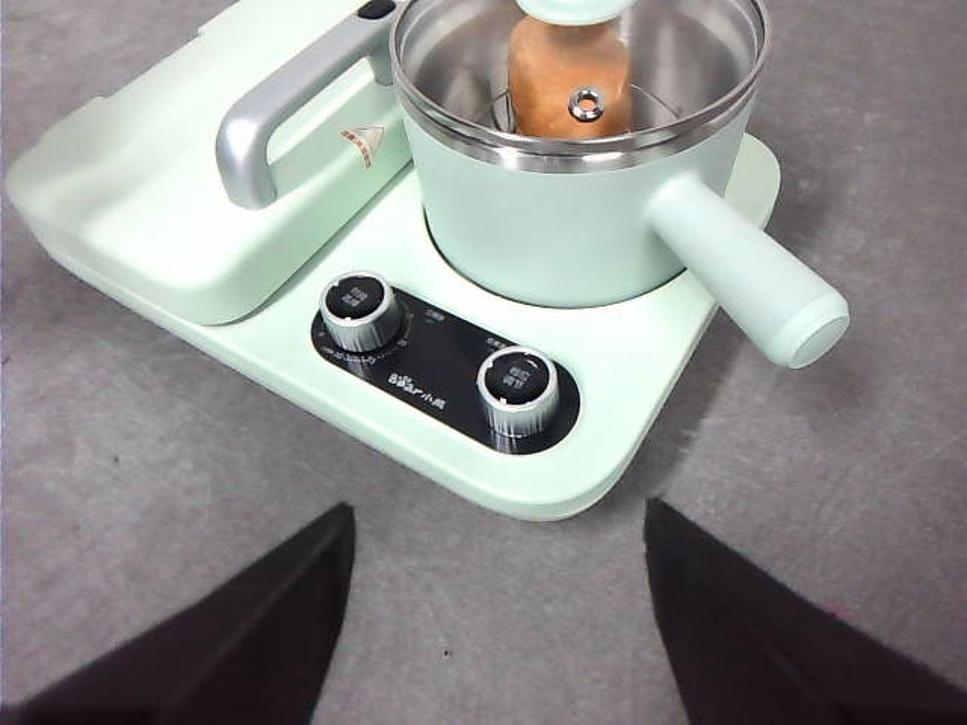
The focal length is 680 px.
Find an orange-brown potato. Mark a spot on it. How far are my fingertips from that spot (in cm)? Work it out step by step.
Where the fingertips would meet: pixel (501, 524), depth ≈ 12.3 cm
Orange-brown potato: pixel (562, 73), depth ≈ 28.8 cm
Forward = object depth - fingertip depth = 28.8 - 12.3 = 16.5 cm
Right of the fingertips ≈ 2.7 cm
Down from the fingertips ≈ -15.1 cm
Distance = √(forward² + right² + down²) = √(16.5² + 2.7² + (-15.1)²) = 22.5 cm
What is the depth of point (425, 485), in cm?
33.3
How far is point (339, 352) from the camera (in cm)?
31.2
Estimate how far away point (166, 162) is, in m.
0.348
